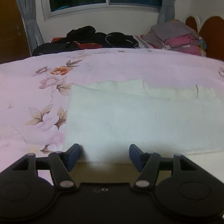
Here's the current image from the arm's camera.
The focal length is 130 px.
- Which is nearest the camera out of pixel (100, 196) and the pink floral bedspread @ (13, 106)?
[1] the pink floral bedspread @ (13, 106)
[2] pixel (100, 196)
- 2
- Which is closest to the camera between pixel (205, 76) and pixel (118, 133)?
[1] pixel (118, 133)
[2] pixel (205, 76)
- 1
- Say the depth of the white knitted garment @ (142, 119).
[1] 664 mm
[2] 196 mm
[3] 294 mm
[4] 442 mm
- 2
- pixel (84, 64) or pixel (151, 140) nearer to camera
[1] pixel (84, 64)
[2] pixel (151, 140)
- 2
- Quick one: depth of pixel (51, 133)?
[1] 81 mm
[2] 178 mm
- 2
